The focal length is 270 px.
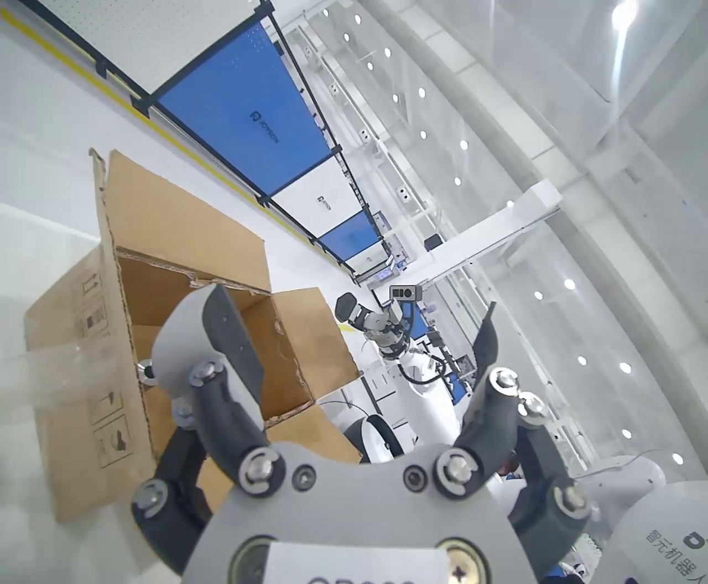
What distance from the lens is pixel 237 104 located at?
2137mm

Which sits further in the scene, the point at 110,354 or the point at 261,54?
the point at 261,54

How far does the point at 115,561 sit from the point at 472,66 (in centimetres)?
949.8

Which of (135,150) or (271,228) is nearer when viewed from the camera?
(135,150)

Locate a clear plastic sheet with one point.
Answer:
(57,375)

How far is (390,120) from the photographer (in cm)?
860.5

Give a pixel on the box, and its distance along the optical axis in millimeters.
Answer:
(182, 261), 347 millimeters

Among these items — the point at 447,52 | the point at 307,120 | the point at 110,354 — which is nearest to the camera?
the point at 110,354

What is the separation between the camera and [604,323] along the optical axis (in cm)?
635.8

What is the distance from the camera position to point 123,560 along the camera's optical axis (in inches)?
10.04

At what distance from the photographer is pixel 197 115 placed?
6.768ft

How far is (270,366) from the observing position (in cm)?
50.6

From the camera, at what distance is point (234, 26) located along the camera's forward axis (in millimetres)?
1666

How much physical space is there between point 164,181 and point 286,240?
125.32 inches

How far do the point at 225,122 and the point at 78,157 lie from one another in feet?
4.534

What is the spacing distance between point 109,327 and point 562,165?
822.8cm

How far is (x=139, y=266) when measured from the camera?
0.981 ft

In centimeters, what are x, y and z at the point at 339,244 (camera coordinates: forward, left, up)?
(502.6, 39.1, 91.0)

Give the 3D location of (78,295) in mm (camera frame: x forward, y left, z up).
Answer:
(248, 282, -3)
